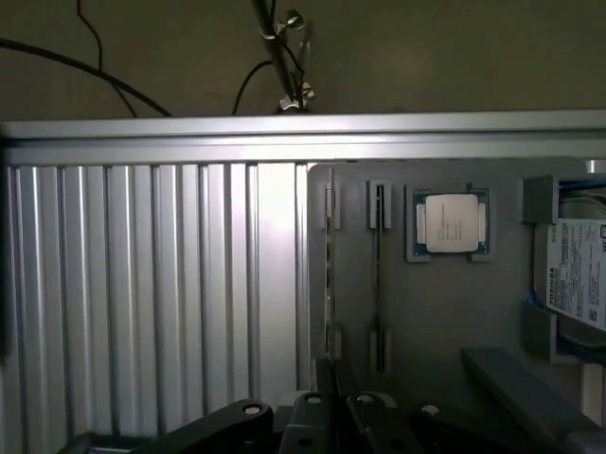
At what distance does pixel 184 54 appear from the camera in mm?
1139

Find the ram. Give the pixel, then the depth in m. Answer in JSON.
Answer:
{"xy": [328, 273], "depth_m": 0.292}

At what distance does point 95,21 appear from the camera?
3.795ft

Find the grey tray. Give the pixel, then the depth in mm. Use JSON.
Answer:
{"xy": [444, 312], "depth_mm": 289}

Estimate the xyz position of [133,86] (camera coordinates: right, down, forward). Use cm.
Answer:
(-52.6, -45.1, 114.9)

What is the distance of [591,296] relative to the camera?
216 mm

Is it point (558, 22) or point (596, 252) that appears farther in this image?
point (558, 22)

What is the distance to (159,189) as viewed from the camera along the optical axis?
11.95 inches

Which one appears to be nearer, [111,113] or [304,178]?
[304,178]

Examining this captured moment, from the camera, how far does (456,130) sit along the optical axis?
0.291 metres

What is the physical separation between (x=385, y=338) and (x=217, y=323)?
0.134 meters

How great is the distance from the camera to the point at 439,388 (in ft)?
0.955

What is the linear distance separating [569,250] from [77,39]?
1.421 metres

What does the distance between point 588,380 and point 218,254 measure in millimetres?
307

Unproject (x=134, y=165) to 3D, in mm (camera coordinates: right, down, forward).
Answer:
(-137, -53, 303)

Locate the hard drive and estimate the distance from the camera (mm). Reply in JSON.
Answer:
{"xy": [577, 273], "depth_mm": 228}

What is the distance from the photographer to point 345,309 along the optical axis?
0.293 meters

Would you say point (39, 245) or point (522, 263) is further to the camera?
point (39, 245)

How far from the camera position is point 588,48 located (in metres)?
1.073

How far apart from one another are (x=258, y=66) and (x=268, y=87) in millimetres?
68
